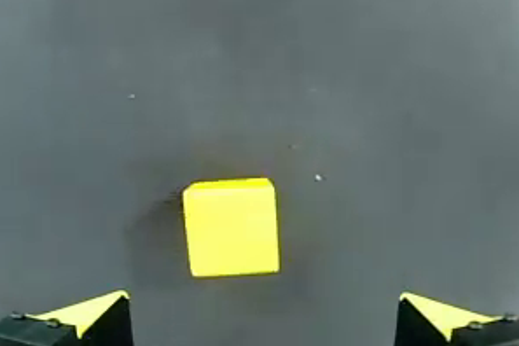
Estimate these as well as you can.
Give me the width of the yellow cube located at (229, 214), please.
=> 30 millimeters
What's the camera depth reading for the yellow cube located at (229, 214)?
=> 120 millimeters
